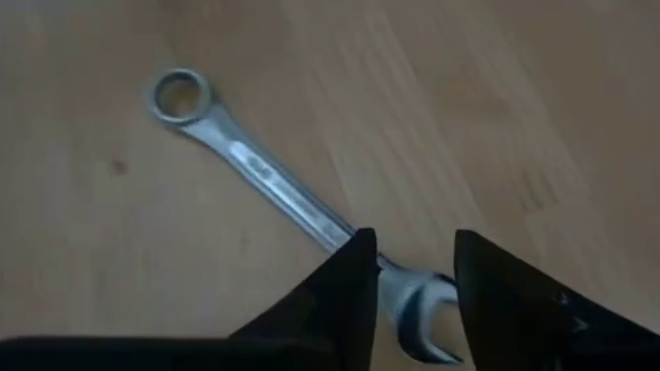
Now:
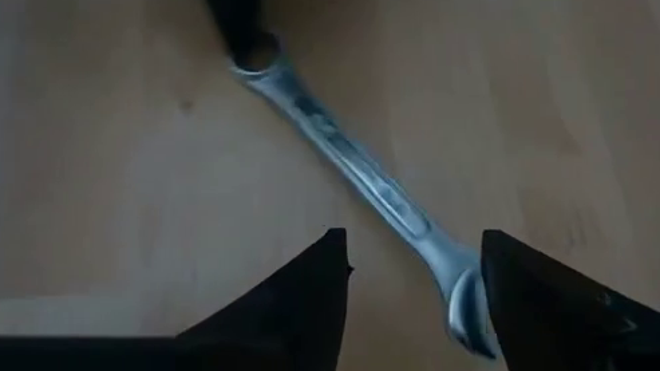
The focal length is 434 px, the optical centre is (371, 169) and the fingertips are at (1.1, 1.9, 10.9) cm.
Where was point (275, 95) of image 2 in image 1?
[209, 139]
